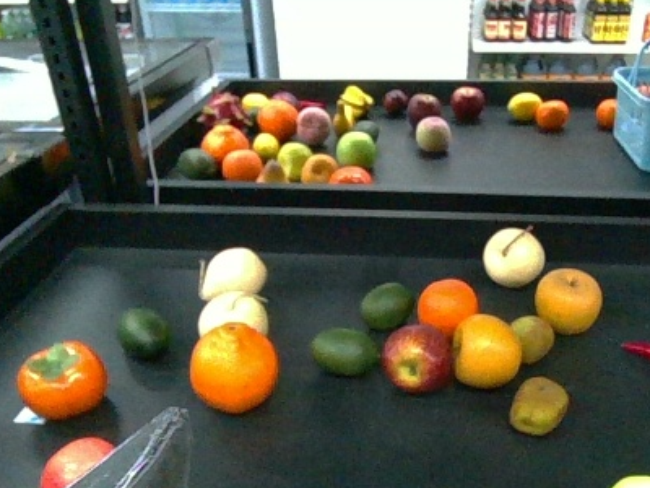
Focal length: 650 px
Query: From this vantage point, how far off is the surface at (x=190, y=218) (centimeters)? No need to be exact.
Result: 108 centimeters
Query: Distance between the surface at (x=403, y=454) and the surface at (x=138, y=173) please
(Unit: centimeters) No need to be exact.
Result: 71 centimeters
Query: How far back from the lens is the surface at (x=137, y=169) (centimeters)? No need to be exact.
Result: 113 centimeters
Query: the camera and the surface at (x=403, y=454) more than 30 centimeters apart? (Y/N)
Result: Y
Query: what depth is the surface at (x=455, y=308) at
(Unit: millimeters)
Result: 799 millimeters
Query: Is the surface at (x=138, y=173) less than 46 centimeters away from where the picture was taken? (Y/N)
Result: N
